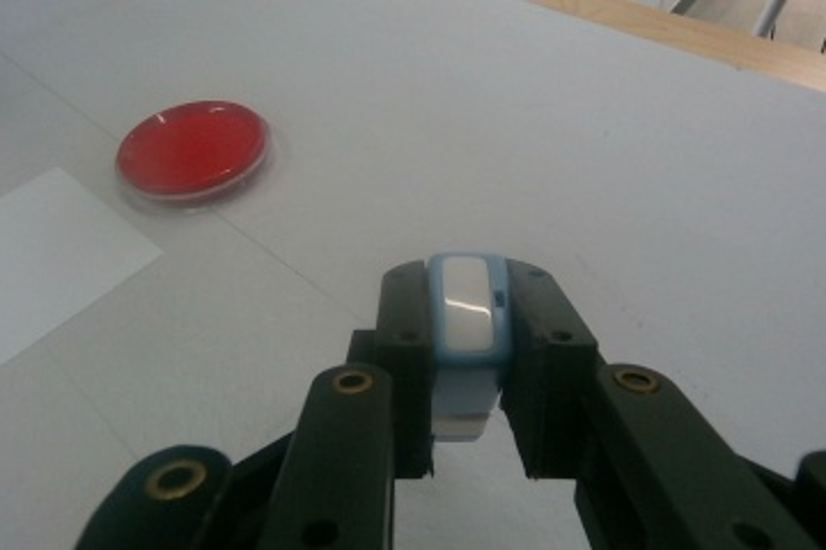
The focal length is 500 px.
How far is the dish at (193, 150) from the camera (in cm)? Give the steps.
Physical span ≈ 7.7 cm
Edges: (122, 175), (267, 126)
Apparent span = √((267 − 122)² + (175 − 126)²) = 153 px
Distance from the camera = focal length × physical span ÷ apparent span = 500 × 7.7 ÷ 153 = 25.2 cm
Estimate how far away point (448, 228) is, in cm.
23.9
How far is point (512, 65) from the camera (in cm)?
33.1
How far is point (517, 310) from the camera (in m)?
0.086
